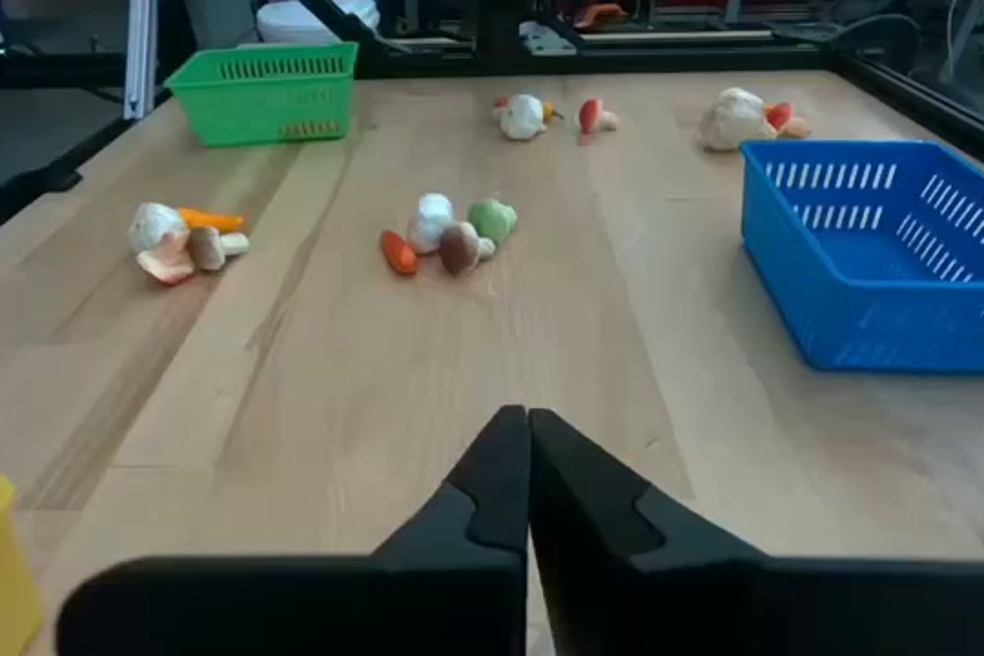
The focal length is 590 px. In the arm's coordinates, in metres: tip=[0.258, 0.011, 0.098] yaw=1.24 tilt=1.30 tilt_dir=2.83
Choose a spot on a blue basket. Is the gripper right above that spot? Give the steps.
Blue basket: pixel (901, 248)
Going straight down, the gripper lands: below the image
Offset right in the image ≈ 0.234 m
Offset up in the image ≈ 0.232 m
Image right, in the arm's axes = (cos(yaw), sin(yaw)) = (cos(1.24), sin(1.24)) = (0.325, 0.946)
Image up, in the arm's axes = (-sin(yaw), cos(yaw)) = (-0.946, 0.325)
Move = offset right × image right + offset up × image up = 0.234 × (0.325, 0.946) + 0.232 × (-0.946, 0.325) = (-0.143, 0.297) m
Target = tip + move = (0.258, 0.011) + (-0.143, 0.297) = (0.115, 0.308) m
Distance to move = √((-0.143)² + 0.297²) = 0.330 m
Lined up (within 0.02 m)? 0.330 ≥ 0.02, so no
